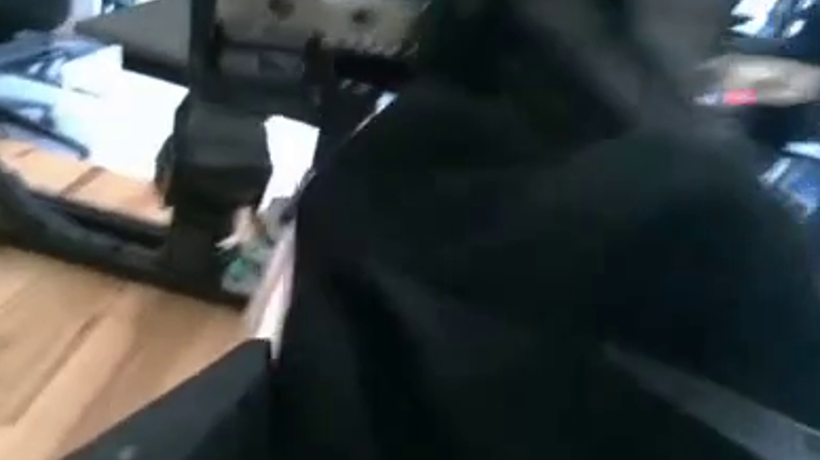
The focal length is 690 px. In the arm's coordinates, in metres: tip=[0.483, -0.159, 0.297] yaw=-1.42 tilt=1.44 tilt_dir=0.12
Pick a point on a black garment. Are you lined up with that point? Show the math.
Black garment: pixel (506, 250)
Spot straight below the gripper: (454, 366)
Gap right in the picture ≈ 0.003 m
Gap up in the picture ≈ 0.009 m
Picture right, in the arm's axes = (cos(yaw), sin(yaw)) = (cos(-1.42), sin(-1.42)) = (0.150, -0.989)
Picture up, in the arm's axes = (-sin(yaw), cos(yaw)) = (0.989, 0.150)
Move = gap right * picture right + gap up * picture up = 0.003 * (0.150, -0.989) + 0.009 * (0.989, 0.150) = (0.009, -0.002) m
Target = tip + move = (0.483, -0.159) + (0.009, -0.002) = (0.492, -0.161) m
Distance to move = sqrt(0.009^2 + (-0.002)^2) = 0.009 m
Lined up (within 0.02 m)? 0.009 < 0.02, so yes
